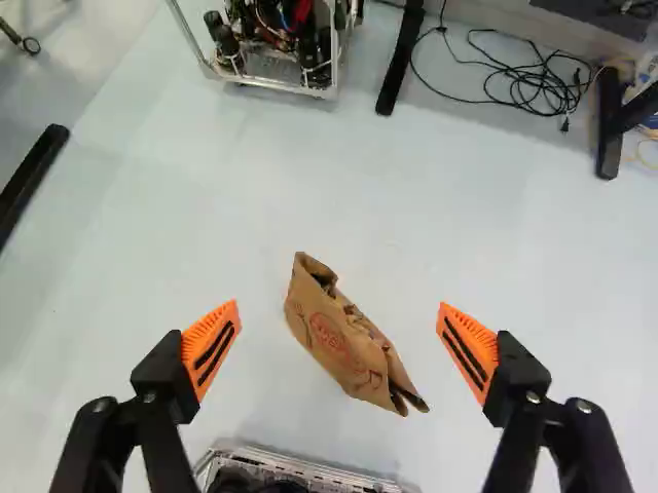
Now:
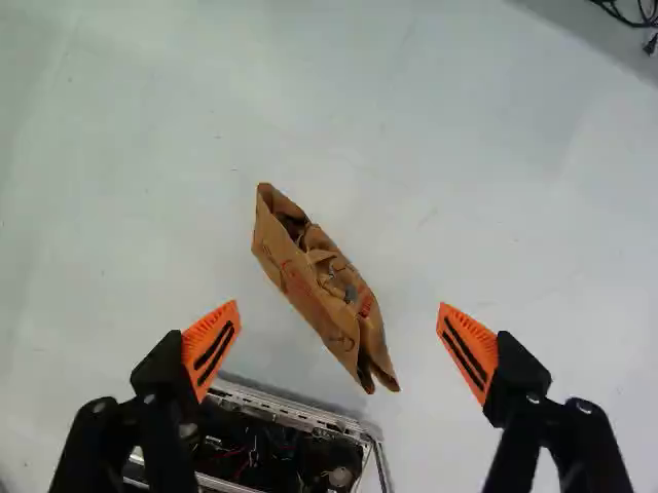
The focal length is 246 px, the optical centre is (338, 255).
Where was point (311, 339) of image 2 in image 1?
[337, 396]
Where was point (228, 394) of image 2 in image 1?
[261, 463]
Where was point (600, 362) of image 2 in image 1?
[618, 388]
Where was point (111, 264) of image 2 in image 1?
[154, 340]
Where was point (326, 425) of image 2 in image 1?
[363, 489]
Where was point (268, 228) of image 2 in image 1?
[302, 284]
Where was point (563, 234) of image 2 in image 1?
[542, 272]
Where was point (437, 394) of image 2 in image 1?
[470, 445]
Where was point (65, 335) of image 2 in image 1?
hidden
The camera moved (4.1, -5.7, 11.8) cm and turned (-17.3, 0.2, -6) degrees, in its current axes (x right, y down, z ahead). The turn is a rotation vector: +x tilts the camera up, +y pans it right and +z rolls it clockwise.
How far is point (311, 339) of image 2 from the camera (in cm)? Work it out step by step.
Same point in image 1: (337, 396)
Lens distortion: small
Without the rotation = (337, 396) rotated by (17.3, -0.2, 6) degrees = (327, 309)
Shift in y = 309 − 339 = -30 px
Pixels from centre = 309 − 255 = 54 px
Depth = (focal length × move down − pixels from centre × move ahead) / shift = (246 × (-5.7) − 54 × 11.8) / (-30) = (-1402.2 − 637.2) / (-30) = -2039.4 / (-30) = 68.0 cm
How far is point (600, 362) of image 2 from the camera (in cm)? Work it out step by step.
Same point in image 1: (618, 388)
Lens distortion: too large to triangulate
Depth by eye ≈ 71.7 cm
